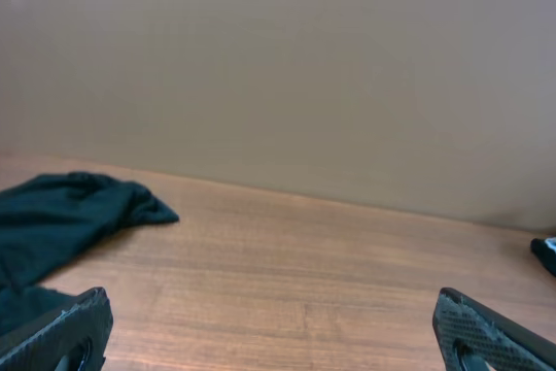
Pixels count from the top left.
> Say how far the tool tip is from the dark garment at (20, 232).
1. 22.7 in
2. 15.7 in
2.
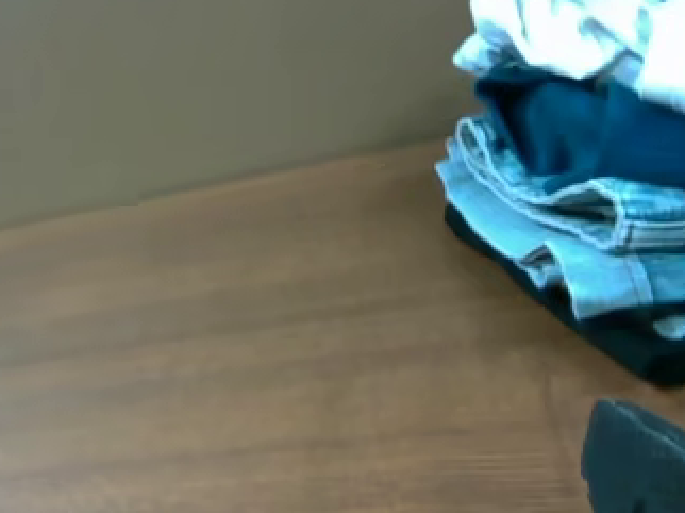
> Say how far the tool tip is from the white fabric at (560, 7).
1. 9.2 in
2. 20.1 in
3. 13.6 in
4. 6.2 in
3.
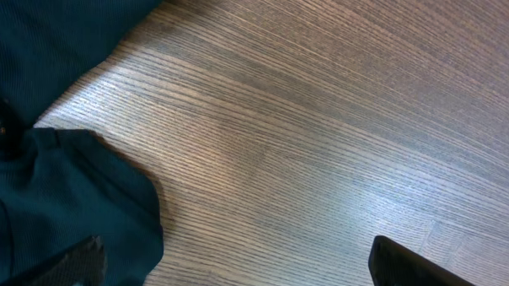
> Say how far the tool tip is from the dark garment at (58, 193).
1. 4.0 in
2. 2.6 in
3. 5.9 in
1.
